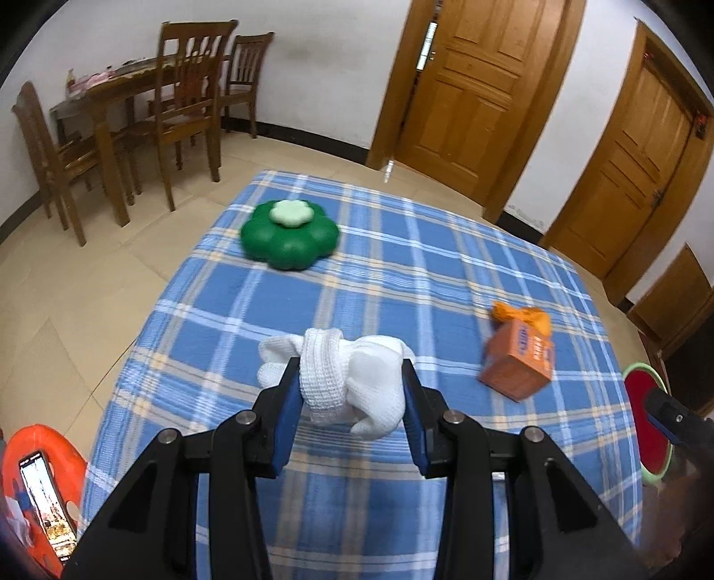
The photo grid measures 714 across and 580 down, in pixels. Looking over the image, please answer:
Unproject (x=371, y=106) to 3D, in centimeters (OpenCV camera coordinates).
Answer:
(11.7, -122.9, 148.8)

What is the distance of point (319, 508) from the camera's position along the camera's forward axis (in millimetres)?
126

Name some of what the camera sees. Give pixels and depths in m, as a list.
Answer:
- white knitted glove (353, 379): 0.102 m
- tabletop (402, 286): 0.259 m

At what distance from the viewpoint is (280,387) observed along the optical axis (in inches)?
3.54

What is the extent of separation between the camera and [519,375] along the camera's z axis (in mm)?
178

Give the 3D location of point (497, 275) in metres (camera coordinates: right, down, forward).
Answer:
(0.179, -0.025, 0.310)

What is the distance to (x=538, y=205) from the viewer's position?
142.9 cm

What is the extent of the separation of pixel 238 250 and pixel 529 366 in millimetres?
272

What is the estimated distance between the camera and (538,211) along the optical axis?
4.760 ft

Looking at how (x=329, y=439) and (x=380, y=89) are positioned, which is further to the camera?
(x=380, y=89)

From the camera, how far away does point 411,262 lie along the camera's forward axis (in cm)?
28.6

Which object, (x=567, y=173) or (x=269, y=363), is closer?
(x=269, y=363)

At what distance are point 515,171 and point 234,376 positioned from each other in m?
1.812

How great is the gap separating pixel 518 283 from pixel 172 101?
143.5 centimetres

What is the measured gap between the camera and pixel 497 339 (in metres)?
0.212

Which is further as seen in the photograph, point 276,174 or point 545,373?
point 276,174

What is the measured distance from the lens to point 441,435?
2.79 inches

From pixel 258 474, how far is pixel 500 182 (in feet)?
6.357
